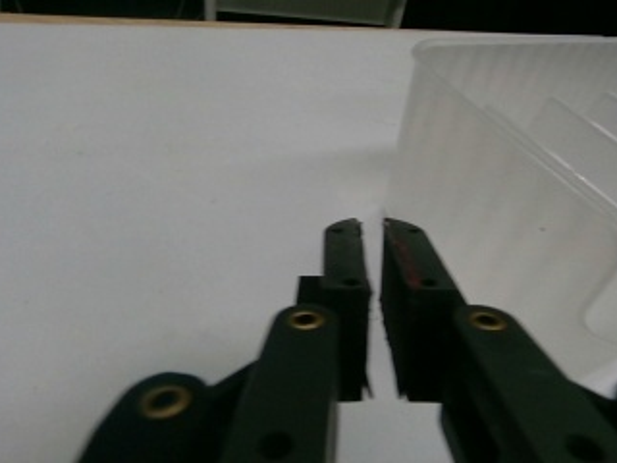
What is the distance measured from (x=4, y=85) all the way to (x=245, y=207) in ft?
0.610

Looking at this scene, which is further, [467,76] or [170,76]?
[170,76]

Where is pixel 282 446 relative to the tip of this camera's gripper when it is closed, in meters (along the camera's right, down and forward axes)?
(-0.019, 0.018, -0.063)

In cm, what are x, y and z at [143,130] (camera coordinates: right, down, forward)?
(-10.2, -6.3, 26.5)

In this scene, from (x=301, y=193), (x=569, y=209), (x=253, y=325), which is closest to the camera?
(x=569, y=209)

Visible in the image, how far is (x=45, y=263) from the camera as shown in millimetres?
189

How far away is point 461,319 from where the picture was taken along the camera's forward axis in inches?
2.77

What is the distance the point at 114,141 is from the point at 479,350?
24.7 cm

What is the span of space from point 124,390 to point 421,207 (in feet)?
0.500

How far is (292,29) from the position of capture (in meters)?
0.415

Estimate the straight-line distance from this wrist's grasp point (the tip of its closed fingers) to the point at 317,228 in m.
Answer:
0.115

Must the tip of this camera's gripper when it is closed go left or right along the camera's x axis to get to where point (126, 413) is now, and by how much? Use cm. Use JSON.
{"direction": "left", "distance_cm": 4.0}

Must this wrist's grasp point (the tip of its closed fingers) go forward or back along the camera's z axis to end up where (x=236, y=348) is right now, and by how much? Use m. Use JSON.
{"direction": "forward", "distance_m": 0.060}

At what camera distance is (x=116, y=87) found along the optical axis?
294mm

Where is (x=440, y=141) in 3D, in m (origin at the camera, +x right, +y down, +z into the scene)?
(0.059, -0.040, 0.185)

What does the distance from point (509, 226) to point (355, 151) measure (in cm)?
14.2

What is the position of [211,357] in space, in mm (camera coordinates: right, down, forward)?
(-38, 50, 168)

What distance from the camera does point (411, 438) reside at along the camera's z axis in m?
0.157

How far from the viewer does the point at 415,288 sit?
0.248ft

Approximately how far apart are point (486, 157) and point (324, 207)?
10.0cm

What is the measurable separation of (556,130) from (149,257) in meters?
0.249

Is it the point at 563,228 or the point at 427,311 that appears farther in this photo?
the point at 563,228

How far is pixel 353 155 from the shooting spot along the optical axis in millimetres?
279

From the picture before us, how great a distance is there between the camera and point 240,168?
9.91 inches

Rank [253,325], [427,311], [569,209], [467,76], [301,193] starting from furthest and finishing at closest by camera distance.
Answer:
[301,193] > [467,76] > [253,325] > [569,209] > [427,311]

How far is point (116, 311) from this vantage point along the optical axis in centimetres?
17.7

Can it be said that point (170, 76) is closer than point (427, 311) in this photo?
No
